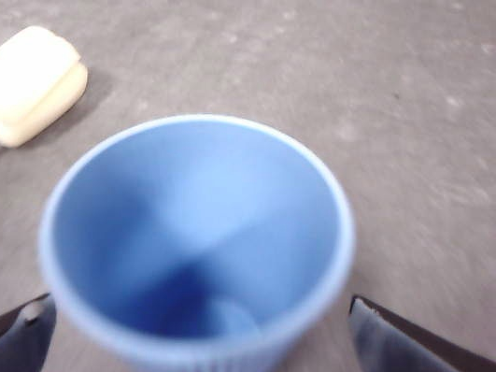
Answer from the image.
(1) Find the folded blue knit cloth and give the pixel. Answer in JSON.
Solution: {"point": null}
(2) At which pixel can you see the cup, and how far away, in cm? Answer in JSON.
Solution: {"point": [197, 270], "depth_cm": 18.2}
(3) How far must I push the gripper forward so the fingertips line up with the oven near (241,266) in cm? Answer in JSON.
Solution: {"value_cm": null}
